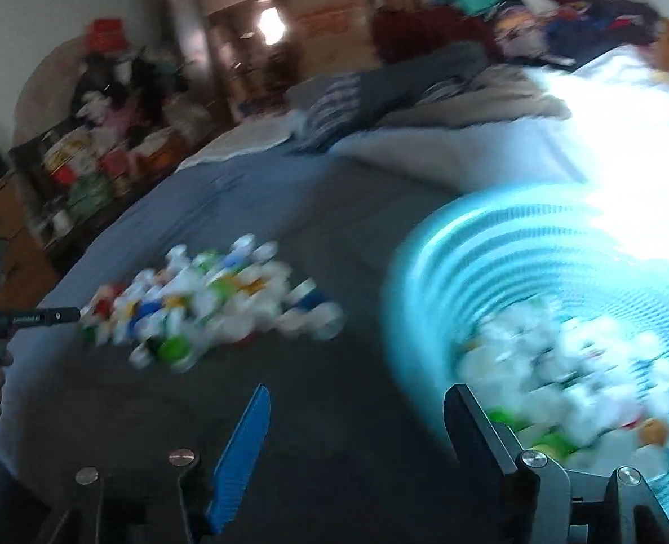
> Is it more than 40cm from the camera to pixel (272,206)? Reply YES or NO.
YES
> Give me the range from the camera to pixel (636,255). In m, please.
0.269m
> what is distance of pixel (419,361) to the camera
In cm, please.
17.0cm
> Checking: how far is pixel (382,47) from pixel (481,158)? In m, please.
1.209m
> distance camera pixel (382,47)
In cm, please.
139.5cm
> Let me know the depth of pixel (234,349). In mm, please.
339mm
